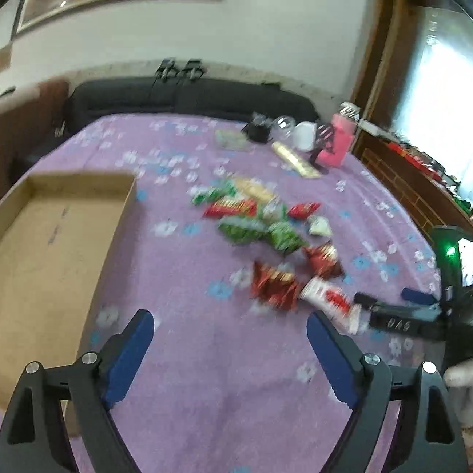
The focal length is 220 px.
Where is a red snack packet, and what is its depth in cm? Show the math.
Location: (228, 206)
Edge pixels: (207, 208), (257, 206)
Size in pixels = √((257 − 207)² + (208 − 206)²) = 50 px
True size ≈ 6.4 cm
Distance = focal length × true size / size in pixels = 220 × 6.4 / 50 = 28.2 cm
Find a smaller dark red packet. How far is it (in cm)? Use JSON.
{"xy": [323, 258], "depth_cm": 23.6}
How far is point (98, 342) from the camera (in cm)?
14.9
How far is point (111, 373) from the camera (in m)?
0.062
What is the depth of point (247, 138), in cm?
53.4
